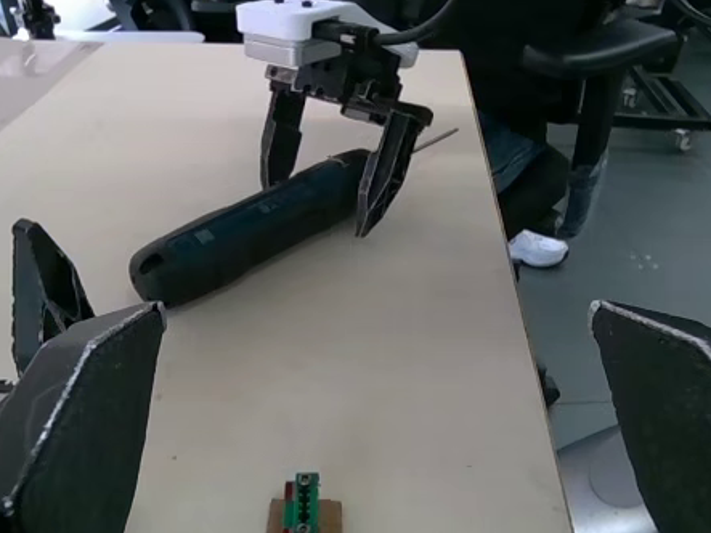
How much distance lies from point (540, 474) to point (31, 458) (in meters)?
0.23

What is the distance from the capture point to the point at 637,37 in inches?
34.57

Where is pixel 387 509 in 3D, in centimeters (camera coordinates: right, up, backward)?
(1.2, -9.4, -24.1)

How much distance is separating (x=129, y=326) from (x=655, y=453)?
72 mm

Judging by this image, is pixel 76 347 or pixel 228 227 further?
pixel 228 227

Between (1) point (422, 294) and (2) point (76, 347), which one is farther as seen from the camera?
(1) point (422, 294)

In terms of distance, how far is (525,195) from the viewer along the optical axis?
3.370ft

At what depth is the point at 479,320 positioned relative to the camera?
333mm

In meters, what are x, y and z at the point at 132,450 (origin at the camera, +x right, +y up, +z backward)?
(-0.031, -0.025, -0.084)

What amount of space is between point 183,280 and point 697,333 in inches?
11.01

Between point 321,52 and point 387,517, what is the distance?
231 millimetres

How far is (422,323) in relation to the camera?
1.082 feet

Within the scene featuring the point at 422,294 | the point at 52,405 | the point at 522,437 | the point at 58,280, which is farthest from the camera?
the point at 422,294

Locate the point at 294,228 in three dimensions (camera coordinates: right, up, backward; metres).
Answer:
(-0.036, 0.022, -0.369)

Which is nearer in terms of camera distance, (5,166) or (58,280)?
(58,280)

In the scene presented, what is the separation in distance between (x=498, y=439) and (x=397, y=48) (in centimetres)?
20.8

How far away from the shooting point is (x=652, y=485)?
0.08 meters

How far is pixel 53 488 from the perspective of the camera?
6.1 cm

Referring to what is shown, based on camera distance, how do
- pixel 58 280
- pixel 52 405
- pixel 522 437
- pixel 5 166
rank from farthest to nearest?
1. pixel 5 166
2. pixel 522 437
3. pixel 58 280
4. pixel 52 405

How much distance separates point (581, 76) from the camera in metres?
0.84

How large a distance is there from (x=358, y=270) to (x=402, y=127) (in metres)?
0.08

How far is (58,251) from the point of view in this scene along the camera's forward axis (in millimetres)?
157

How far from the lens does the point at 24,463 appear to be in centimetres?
5.8
